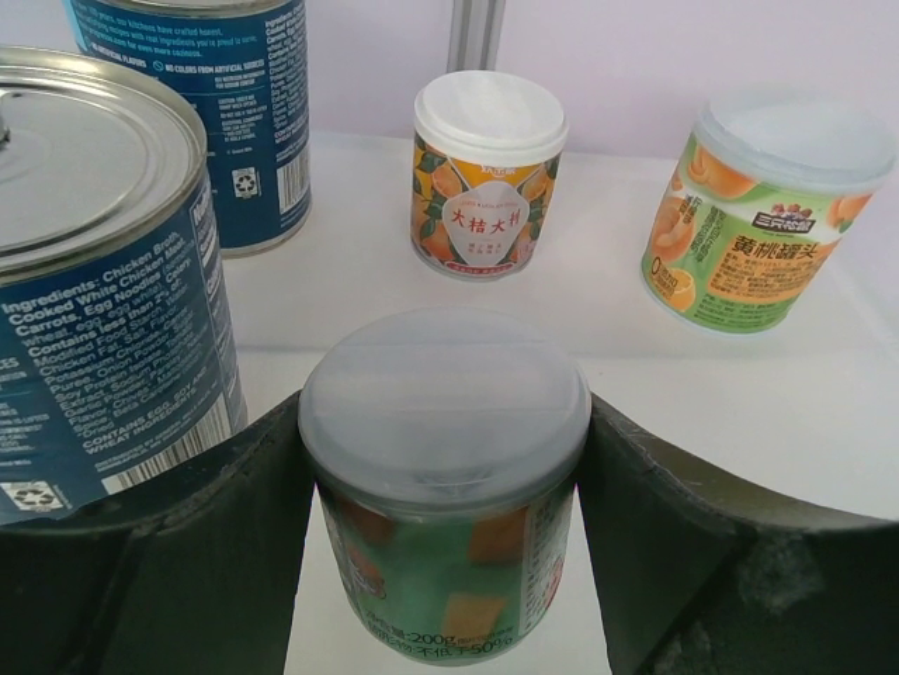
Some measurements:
Is the orange-patterned can at (492, 130) more than 10cm wide, edge to edge? Answer yes or no. no
From where this photo was taken, how far away is the orange-patterned can at (492, 130)? approximately 21.8cm
wondering how long the orange-patterned can at (492, 130) is approximately 9.2cm
